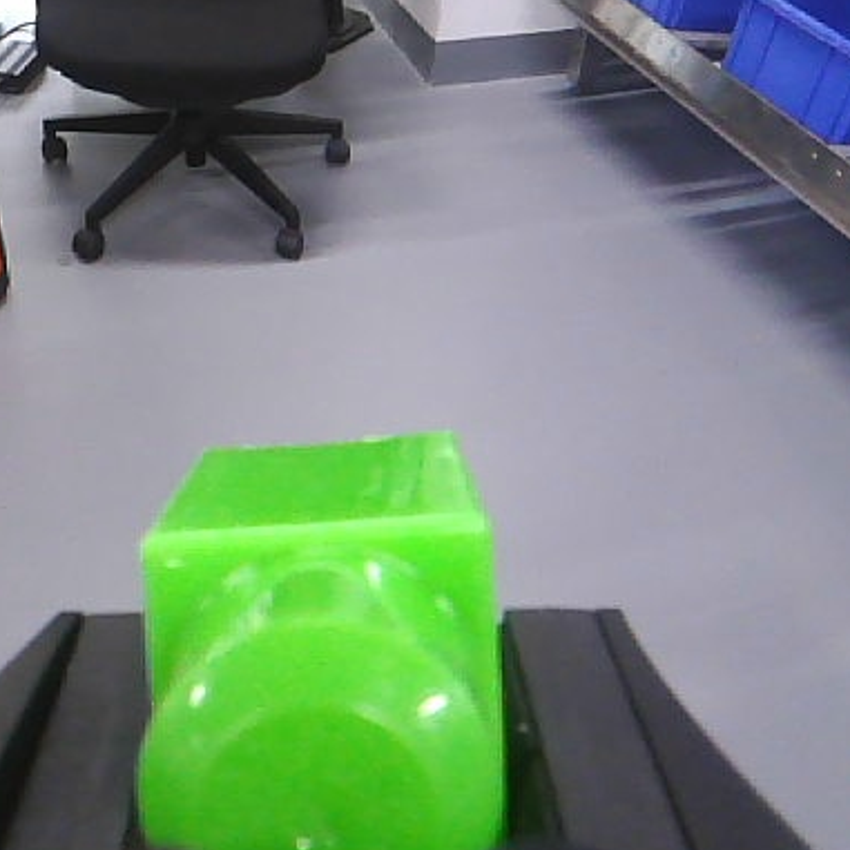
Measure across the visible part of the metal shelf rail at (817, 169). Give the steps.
Real size ≈ 10.0 cm
Edge pixels: (796, 196), (835, 147)
Size in pixels = sqrt((835 - 796)^2 + (196 - 147)^2) = 63 px
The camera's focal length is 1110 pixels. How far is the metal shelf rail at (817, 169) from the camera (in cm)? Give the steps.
Depth = focal length * real size / size in pixels = 1110 * 10.0 / 63 = 176.2 cm
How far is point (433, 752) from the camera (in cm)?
8.4
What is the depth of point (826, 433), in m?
1.784
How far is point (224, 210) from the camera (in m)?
2.275
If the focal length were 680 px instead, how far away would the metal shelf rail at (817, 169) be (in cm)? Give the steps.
Depth = focal length * real size / size in pixels = 680 * 10.0 / 63 = 107.9 cm
